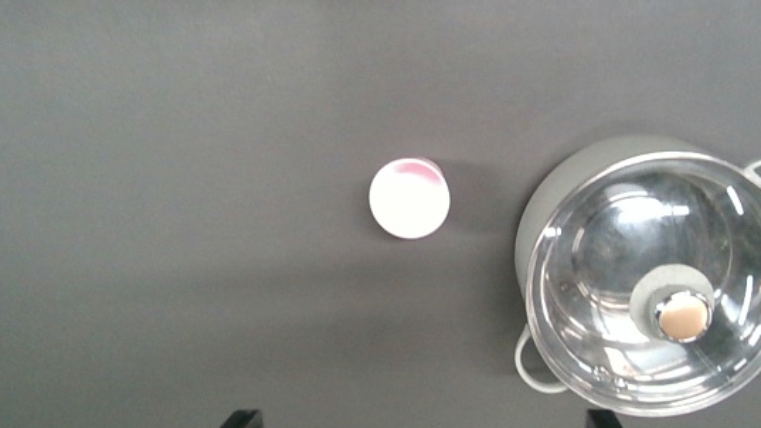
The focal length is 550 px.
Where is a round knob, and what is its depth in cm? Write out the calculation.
Position in the image: (685, 315)
Opposite edges: (663, 334), (703, 302)
Apparent span = √((703 - 663)² + (334 - 302)²) = 51 px
Physical span ≈ 4.0 cm
Depth = focal length · physical span / apparent span = 550 · 4.0 / 51 = 43.1 cm
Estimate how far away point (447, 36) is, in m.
0.558
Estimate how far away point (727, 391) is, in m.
0.503
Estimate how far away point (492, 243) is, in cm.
61.4
